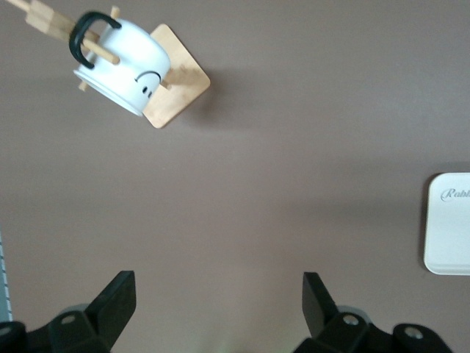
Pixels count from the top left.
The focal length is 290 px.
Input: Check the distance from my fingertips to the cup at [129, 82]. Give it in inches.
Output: Approx. 10.9 in.
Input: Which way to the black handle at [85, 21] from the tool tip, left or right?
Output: Left.
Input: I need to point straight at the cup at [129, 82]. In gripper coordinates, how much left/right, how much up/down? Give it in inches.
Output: Left: 4.7 in, up: 6.4 in.
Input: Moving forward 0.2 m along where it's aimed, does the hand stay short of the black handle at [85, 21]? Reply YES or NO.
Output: NO.
